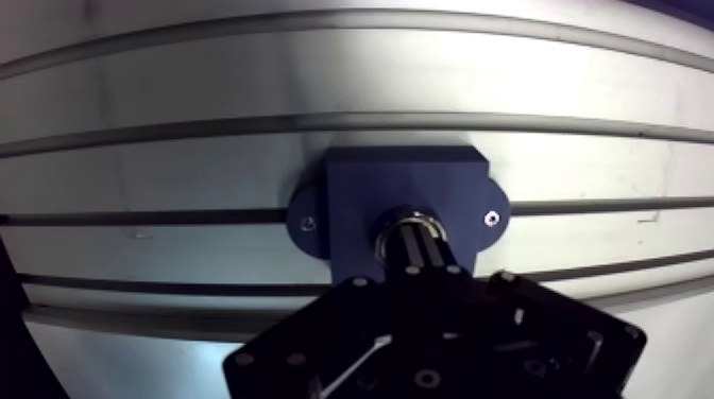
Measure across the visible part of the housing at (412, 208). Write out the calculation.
Real size ~ 11.6 cm
Opposite edges: (287, 219), (509, 201)
Apparent size = sqrt((509 - 287)**2 + (219 - 201)**2) = 223 px
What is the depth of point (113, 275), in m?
0.233
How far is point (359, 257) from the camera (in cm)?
20.0
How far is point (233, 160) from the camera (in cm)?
20.2
